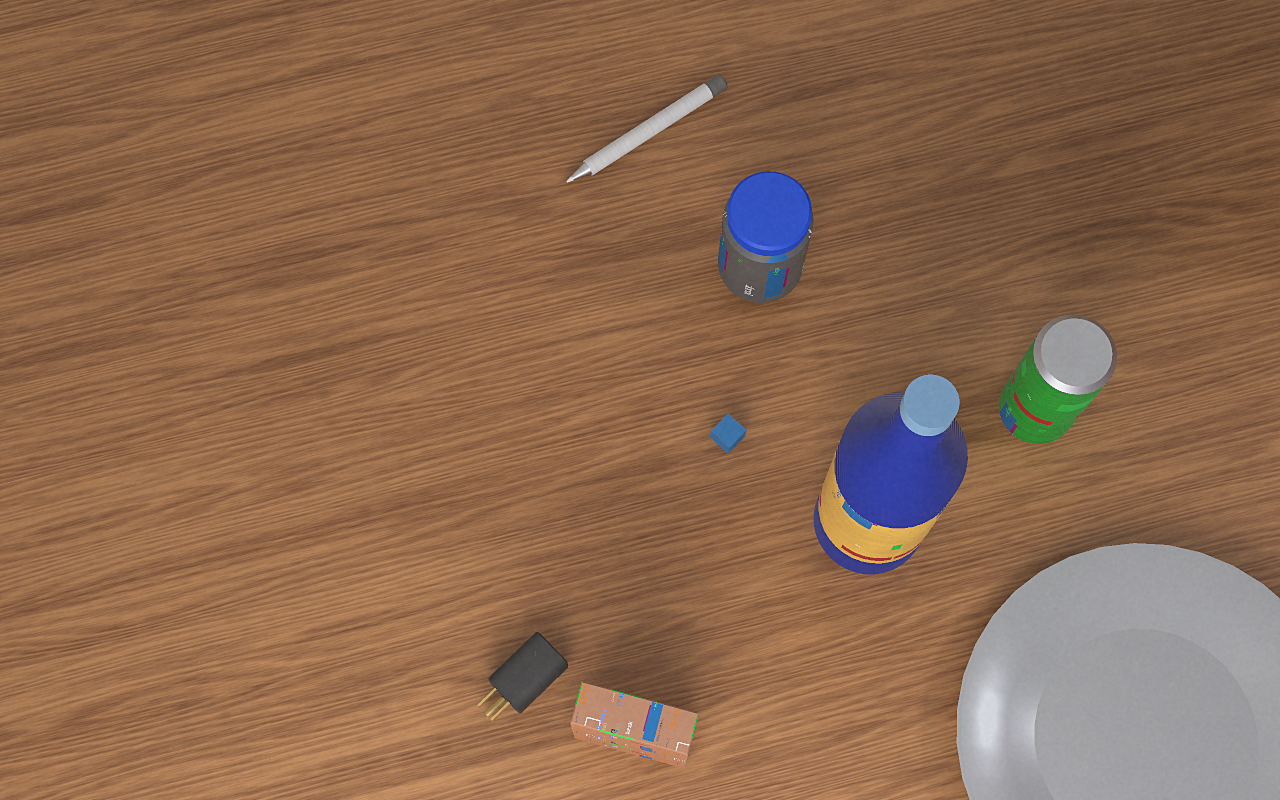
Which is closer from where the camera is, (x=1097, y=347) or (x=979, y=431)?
(x=1097, y=347)

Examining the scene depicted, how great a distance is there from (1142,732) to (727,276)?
41.5 centimetres

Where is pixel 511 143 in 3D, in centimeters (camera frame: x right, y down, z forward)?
(-9.3, -18.6, 143.0)

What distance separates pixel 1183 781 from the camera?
1.303 metres

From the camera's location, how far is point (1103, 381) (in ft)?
4.082

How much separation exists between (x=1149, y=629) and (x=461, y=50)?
2.094 ft

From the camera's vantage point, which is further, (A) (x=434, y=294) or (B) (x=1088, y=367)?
(A) (x=434, y=294)

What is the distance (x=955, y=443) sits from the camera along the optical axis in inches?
45.27

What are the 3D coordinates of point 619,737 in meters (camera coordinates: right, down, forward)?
(-0.013, 0.210, 1.230)

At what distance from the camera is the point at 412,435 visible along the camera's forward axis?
1.370m

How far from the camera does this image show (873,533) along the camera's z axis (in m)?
1.224

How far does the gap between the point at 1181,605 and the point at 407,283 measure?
1.895 ft

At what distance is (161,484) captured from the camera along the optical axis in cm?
136.1

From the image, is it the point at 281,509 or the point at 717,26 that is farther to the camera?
the point at 717,26

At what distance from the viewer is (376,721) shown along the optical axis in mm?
1317

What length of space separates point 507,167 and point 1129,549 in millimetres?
511

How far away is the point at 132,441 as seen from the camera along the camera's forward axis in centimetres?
136.9

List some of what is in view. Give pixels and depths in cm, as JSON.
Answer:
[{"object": "cube", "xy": [728, 433], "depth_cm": 135.3}, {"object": "jar", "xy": [765, 237], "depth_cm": 129.4}]
